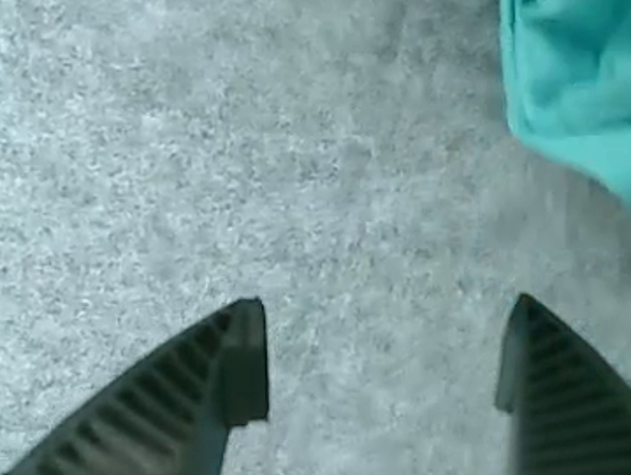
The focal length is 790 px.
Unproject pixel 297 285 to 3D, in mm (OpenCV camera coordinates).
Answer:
(-5, 14, 238)

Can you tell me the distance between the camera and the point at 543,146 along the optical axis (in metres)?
0.207

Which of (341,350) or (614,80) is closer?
(614,80)

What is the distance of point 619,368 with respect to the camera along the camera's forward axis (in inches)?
9.52

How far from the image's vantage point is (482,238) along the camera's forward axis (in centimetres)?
23.1

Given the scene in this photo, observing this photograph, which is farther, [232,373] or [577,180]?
[577,180]

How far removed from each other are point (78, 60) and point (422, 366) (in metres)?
0.135

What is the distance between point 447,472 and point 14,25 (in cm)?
18.4

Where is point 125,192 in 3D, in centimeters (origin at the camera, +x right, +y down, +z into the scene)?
(-5.6, -1.3, 23.2)

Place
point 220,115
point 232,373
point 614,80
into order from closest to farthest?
point 232,373
point 614,80
point 220,115

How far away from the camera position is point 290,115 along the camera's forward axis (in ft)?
0.731

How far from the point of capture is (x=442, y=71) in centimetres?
21.7

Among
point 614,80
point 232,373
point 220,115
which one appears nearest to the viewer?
point 232,373

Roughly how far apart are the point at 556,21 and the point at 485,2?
0.025 m

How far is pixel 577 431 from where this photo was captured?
0.325ft

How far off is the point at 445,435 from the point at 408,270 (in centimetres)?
5.5

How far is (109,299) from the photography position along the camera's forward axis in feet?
0.794

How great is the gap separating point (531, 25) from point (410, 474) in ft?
0.462

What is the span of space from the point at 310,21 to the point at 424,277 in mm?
81

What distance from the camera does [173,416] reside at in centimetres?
10.2

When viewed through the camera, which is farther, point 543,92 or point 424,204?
point 424,204

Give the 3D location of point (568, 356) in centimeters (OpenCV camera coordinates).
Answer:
(3.7, 1.7, 11.6)

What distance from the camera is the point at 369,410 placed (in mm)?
248
